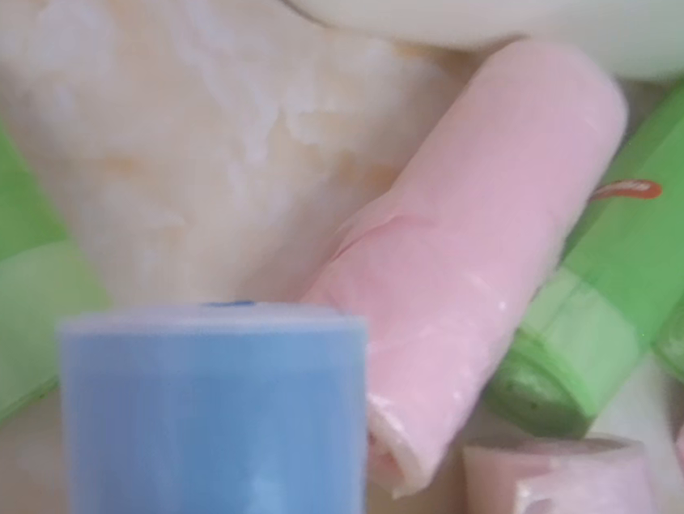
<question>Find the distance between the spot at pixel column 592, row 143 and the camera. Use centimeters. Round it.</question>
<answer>19 cm</answer>
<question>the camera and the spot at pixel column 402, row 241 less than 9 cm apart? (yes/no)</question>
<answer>No</answer>
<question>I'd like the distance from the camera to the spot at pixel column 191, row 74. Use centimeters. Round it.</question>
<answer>18 cm</answer>
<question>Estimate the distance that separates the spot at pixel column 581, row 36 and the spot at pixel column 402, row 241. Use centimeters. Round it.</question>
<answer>11 cm</answer>
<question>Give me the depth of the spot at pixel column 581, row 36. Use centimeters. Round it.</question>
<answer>22 cm</answer>
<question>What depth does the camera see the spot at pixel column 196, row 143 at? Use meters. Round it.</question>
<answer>0.17 m</answer>
